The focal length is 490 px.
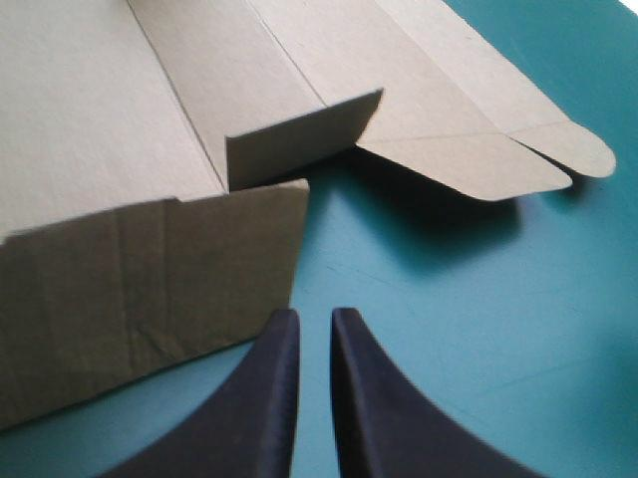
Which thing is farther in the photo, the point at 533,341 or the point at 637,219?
the point at 637,219

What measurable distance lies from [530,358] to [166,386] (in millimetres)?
208

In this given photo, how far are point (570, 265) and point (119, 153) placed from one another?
0.325 meters

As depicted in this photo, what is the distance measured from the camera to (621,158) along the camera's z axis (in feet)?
1.483

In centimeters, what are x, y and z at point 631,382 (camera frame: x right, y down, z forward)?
(19.1, 10.2, 30.1)

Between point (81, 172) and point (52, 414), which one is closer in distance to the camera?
point (52, 414)

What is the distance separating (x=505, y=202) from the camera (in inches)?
15.10

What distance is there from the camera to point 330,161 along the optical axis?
0.370m

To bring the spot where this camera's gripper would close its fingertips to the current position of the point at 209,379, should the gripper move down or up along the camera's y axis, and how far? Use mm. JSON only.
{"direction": "down", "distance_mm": 52}

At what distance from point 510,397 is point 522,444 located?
0.024 m

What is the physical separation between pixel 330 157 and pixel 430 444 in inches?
12.42

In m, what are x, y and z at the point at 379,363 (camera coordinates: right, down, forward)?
(0.012, 0.027, 0.090)

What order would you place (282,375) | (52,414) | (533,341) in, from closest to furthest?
(282,375) → (52,414) → (533,341)

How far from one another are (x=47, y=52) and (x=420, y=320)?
349 mm

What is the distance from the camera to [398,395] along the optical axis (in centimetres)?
8.0

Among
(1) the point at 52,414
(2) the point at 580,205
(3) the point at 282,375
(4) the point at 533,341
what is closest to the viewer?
(3) the point at 282,375

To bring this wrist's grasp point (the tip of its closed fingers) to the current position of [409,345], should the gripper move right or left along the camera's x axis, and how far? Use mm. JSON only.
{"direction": "right", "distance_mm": 53}

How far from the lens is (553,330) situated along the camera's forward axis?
314 mm

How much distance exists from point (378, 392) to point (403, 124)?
1.202 feet

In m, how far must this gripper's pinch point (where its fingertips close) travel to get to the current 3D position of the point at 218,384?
0.148

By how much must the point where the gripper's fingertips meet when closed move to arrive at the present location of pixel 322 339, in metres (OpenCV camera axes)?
(0.003, 0.038, 0.155)

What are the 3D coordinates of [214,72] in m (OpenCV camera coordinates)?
(-0.086, -0.122, 0.423)

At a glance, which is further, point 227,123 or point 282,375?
point 227,123

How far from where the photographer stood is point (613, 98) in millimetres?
521

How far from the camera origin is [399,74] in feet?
1.542

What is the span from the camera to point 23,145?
0.325 metres

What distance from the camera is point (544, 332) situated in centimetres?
31.1
